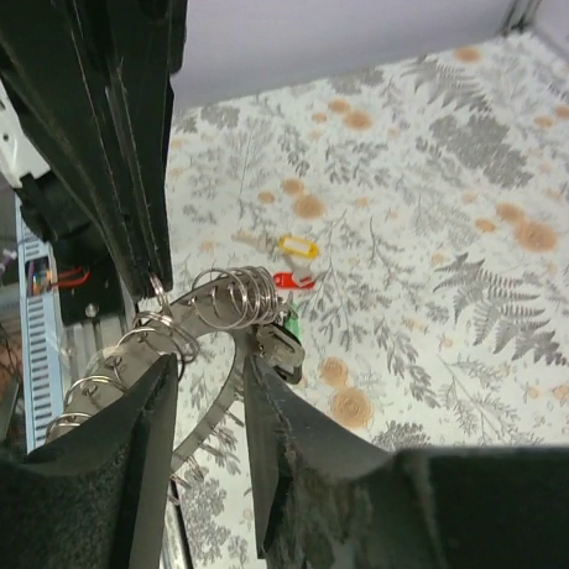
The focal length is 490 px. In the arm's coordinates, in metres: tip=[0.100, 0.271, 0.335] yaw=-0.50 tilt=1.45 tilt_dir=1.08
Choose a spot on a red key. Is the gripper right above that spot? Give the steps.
Red key: pixel (285, 281)
Spot straight below the gripper: (246, 527)
Error right in the image ≈ 0.052 m
Error up in the image ≈ 0.255 m
Image right, in the arm's axes = (cos(yaw), sin(yaw)) = (cos(-0.50), sin(-0.50)) = (0.878, -0.479)
Image up, in the arm's axes = (-sin(yaw), cos(yaw)) = (0.479, 0.878)
Move = error right × image right + error up × image up = 0.052 × (0.878, -0.479) + 0.255 × (0.479, 0.878) = (0.168, 0.199) m
Target = tip + move = (0.100, 0.271) + (0.168, 0.199) = (0.268, 0.470) m
Length of the move = √(0.168² + 0.199²) = 0.260 m
Lined up (within 0.02 m)? 0.260 ≥ 0.02, so no
